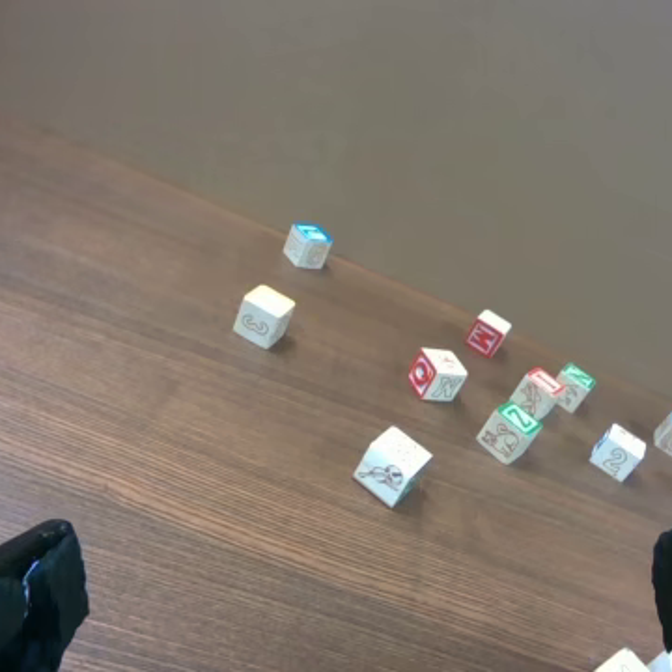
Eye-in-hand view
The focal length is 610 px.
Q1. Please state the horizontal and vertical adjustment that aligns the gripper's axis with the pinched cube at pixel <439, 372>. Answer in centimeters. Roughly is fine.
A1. Aligning the claw with the pinched cube at pixel <439, 372> in the gripper frame takes 4 cm right and 15 cm down.

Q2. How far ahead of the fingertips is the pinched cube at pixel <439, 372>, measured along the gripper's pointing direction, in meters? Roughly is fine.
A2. Still 0.32 m.

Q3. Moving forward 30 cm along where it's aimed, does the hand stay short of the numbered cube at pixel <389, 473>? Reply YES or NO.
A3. NO.

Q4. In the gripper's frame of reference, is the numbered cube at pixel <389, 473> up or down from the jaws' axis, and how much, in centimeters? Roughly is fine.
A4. In the end effector's frame, the vertical correction needed to align with the numbered cube at pixel <389, 473> is 15 cm down.

